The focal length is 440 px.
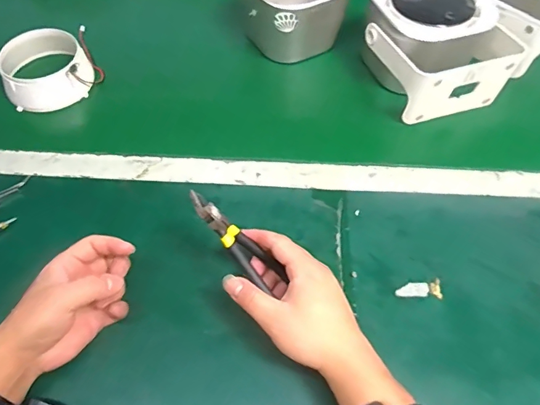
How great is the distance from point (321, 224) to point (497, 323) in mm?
204

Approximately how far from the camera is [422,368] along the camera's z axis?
0.435m

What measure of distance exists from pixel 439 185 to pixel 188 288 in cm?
32.8

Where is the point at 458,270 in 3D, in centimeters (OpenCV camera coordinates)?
(20.3, 7.5, 50.3)

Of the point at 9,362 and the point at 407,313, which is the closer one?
the point at 9,362

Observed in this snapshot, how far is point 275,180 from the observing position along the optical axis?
55.5 centimetres

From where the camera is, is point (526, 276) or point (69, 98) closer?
point (526, 276)

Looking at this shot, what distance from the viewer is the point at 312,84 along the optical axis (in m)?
0.758

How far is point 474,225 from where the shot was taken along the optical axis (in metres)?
0.533

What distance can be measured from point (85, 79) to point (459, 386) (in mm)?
600

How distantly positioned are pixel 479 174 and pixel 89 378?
499 millimetres

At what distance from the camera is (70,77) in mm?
603

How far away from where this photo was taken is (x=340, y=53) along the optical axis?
28.64 inches

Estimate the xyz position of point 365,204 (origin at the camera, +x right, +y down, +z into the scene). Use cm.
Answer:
(11.3, 0.2, 54.3)

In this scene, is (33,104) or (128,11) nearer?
(33,104)

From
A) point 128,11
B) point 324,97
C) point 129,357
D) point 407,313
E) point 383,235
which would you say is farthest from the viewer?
point 128,11

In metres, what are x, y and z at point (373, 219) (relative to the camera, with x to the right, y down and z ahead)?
(0.119, 0.020, 0.532)

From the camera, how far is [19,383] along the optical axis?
0.358 m

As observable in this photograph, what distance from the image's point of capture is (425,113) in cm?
61.6

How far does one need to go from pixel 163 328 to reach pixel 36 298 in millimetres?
128

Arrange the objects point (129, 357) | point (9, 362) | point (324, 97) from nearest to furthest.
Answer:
point (9, 362) < point (129, 357) < point (324, 97)

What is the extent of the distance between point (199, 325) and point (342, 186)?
0.243 m

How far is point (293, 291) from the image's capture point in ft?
1.284
